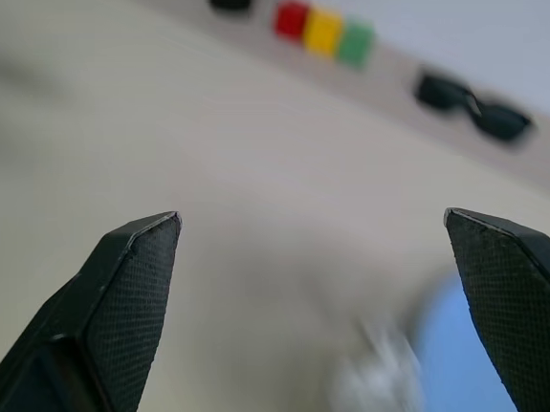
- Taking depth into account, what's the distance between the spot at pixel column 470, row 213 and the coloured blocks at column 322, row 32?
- Around 44.3 cm, point to point.
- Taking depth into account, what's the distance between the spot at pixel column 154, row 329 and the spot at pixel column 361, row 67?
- Around 50.3 cm, point to point.
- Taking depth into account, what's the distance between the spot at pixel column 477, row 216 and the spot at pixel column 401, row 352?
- Around 12.9 cm, point to point.
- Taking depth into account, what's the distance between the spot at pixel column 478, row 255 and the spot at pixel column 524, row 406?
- Around 3.1 cm, point to point.
